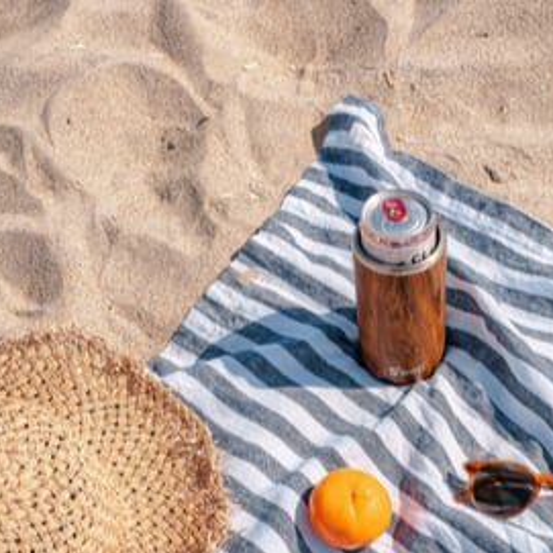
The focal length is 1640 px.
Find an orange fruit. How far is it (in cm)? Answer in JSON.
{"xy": [349, 509], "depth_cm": 120.8}
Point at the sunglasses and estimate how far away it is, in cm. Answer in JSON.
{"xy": [527, 484], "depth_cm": 123.9}
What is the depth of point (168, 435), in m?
1.184
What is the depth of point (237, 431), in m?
1.278
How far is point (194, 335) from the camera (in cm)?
132.7
